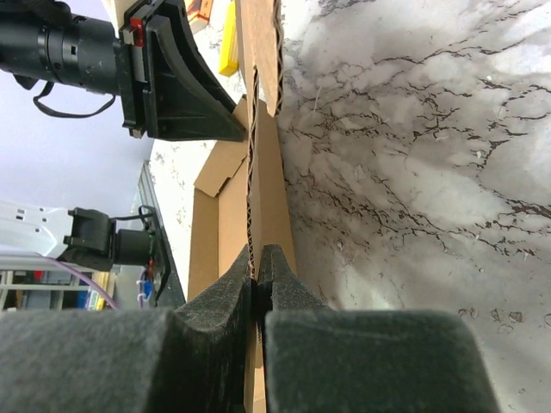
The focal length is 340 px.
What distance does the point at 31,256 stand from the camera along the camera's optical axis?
0.757 metres

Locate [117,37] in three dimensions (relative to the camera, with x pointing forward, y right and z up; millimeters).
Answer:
(235, -112, 120)

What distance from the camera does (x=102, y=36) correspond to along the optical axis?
255 mm

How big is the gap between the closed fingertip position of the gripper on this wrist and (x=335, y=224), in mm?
88

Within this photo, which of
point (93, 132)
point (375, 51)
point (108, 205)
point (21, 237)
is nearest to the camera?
point (375, 51)

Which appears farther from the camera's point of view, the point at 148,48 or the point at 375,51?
the point at 148,48

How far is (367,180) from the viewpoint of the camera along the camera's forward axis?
20.6 centimetres

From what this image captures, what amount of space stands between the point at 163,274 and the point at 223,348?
51.8 cm

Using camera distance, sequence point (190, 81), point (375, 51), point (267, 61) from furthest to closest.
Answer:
point (190, 81) → point (375, 51) → point (267, 61)

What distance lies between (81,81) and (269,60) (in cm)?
24.3

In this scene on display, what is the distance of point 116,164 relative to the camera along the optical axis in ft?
2.609

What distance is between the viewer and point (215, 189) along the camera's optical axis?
36.9 centimetres

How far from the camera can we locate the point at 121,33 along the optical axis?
232 mm

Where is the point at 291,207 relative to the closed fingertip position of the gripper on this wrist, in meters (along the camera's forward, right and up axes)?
(0.120, 0.018, 0.018)

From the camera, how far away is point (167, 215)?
579 mm

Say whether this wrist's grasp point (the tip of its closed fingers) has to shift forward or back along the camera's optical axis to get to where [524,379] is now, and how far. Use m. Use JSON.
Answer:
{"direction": "back", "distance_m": 0.023}

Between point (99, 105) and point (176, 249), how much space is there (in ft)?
1.337

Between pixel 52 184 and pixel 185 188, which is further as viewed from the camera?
pixel 52 184

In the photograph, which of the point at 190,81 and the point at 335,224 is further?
the point at 190,81

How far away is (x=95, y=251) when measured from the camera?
1.726 feet

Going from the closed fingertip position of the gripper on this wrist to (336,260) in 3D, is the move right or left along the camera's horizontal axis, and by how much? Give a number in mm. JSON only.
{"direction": "right", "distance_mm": 45}

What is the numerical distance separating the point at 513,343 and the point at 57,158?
0.849 meters

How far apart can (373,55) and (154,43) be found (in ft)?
0.503

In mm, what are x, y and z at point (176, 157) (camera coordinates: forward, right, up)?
(579, -171, 87)

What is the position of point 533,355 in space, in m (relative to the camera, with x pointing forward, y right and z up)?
(0.125, 0.095, -0.055)

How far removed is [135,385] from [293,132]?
0.265m

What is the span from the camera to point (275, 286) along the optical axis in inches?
3.74
